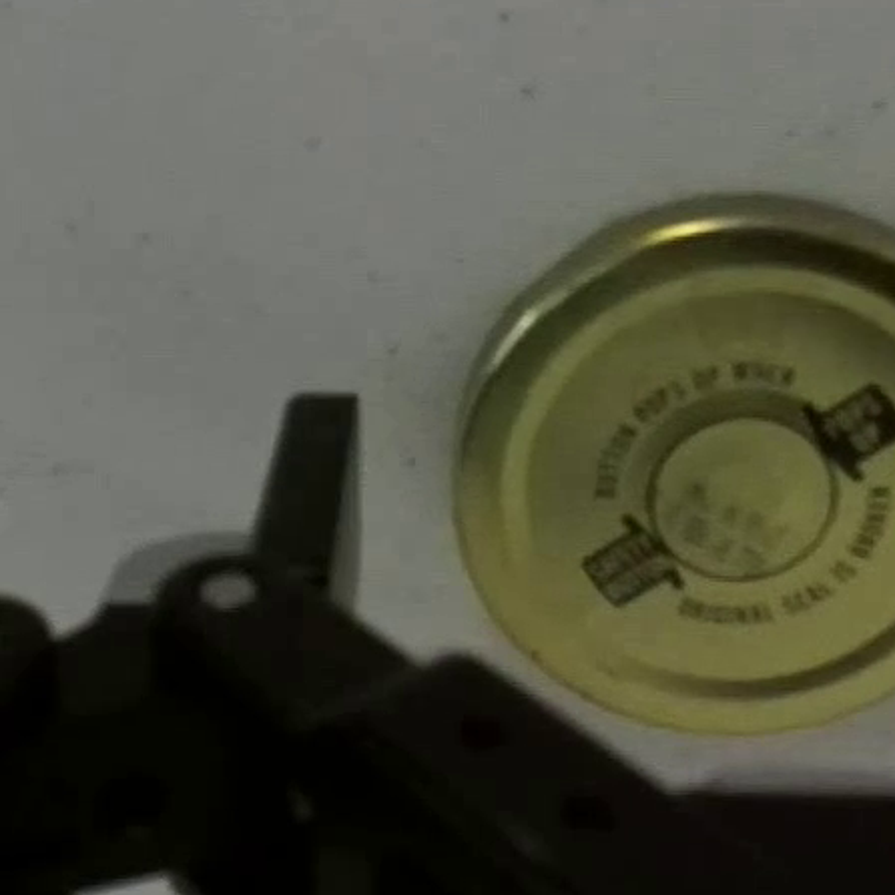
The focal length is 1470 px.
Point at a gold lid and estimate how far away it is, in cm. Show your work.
Position in the image: (749, 418)
Opposite edges: (744, 197), (744, 731)
Size in the image = 731 - 197 = 534 px
Actual size ≈ 6.1 cm
Depth = focal length * actual size / size in the image = 1470 * 6.1 / 534 = 16.8 cm
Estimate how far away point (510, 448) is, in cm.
15.8
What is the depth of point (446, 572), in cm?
17.7
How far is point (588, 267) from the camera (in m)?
0.156
